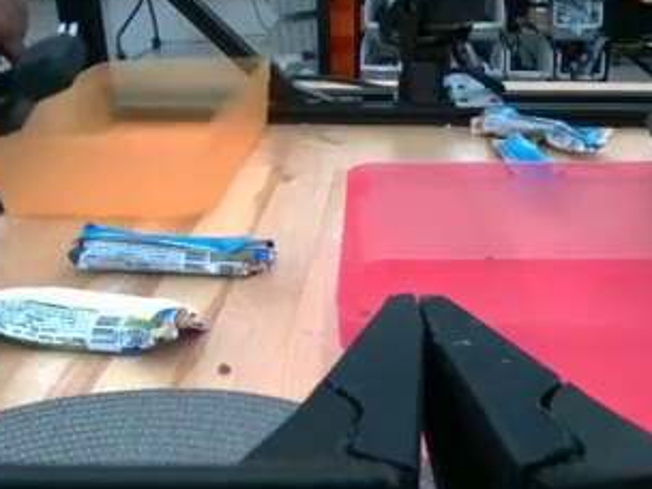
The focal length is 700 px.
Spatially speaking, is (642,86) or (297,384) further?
(642,86)

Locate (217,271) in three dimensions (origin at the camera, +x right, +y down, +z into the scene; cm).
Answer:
(-7.0, 1.7, 45.6)

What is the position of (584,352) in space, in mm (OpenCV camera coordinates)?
(107, 45, 286)

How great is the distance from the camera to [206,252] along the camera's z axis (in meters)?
0.457

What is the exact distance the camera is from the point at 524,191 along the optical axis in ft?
1.458

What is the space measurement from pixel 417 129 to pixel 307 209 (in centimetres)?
22.0

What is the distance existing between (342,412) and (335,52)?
2.684 meters

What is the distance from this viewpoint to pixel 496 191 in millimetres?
446

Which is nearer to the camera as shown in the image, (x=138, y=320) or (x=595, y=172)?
(x=138, y=320)

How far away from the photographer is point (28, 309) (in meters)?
0.402

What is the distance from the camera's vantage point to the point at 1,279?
18.29 inches

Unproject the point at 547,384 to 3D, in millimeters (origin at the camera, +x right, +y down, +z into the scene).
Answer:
(24, 15, 74)

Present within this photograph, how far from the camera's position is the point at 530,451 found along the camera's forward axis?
0.062m

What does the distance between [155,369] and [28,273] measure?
155 mm

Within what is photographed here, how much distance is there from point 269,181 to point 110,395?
0.294 metres

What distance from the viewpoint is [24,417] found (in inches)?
13.26

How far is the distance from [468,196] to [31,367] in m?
0.277

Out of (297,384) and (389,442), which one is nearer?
(389,442)

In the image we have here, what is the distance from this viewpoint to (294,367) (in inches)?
14.63

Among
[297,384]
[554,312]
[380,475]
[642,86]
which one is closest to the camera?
[380,475]

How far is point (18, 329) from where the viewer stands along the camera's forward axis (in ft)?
1.295

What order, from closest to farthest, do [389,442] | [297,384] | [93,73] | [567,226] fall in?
[389,442]
[297,384]
[567,226]
[93,73]

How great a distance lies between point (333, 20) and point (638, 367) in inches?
97.35
